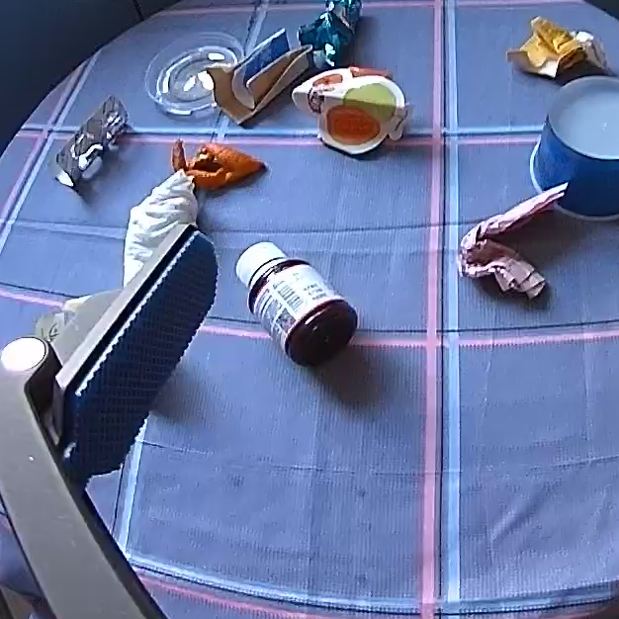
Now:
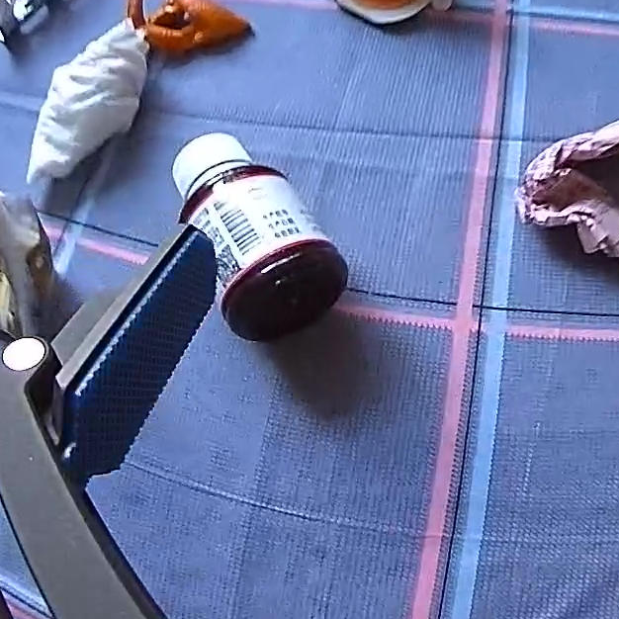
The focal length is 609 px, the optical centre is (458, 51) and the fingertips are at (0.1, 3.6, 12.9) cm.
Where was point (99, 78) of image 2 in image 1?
[168, 213]
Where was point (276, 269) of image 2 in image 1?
[315, 319]
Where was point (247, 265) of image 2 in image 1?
[298, 319]
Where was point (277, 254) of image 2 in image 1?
[314, 310]
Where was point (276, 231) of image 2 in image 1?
[313, 296]
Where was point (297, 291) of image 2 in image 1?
[328, 333]
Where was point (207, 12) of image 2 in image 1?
[231, 157]
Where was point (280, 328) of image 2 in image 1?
[319, 358]
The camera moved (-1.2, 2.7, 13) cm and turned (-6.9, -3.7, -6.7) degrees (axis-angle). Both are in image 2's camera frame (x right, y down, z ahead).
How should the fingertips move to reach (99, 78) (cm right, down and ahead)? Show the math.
Match in image 1: (168, 213)
Lens distortion: noticeable, but triangulation still works here
With the camera's turn undone = (168, 213) rotated by (6.9, 3.7, 6.7) degrees = (208, 103)
Shift in x = 208 − 99 = 109 px
Pixels from centre = 208 − 458 = -250 px
Depth = (focal length × move right − pixels from centre × move ahead) / shift = (609 × (-1.2) − (-250) × 13) / 109 = (-730.8 − (-3250)) / 109 = 2519.2 / 109 = 23.1 cm
Right of the camera ≈ -15.6 cm
Down from the camera ≈ 1.2 cm
From the fingertips = (right, down, depth) − fingertips = (-15.6, 1.2, 23.1) − (0.1, 3.6, 12.9) = (-15.7, -2.4, 10.2) cm
Between the fingers? no
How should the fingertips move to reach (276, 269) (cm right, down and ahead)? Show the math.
Match in image 1: (315, 319)
Lens distortion: too large to triangulate
Estimated depth ≈ 16.4 cm
Right of the camera ≈ -5.3 cm
Down from the camera ≈ 6.4 cm
From the fingertips = (right, down, depth) − fingertips = (-5.3, 6.4, 16.4) − (0.1, 3.6, 12.9) = (-5.4, 2.8, 3.5) cm
Between the fingers? no
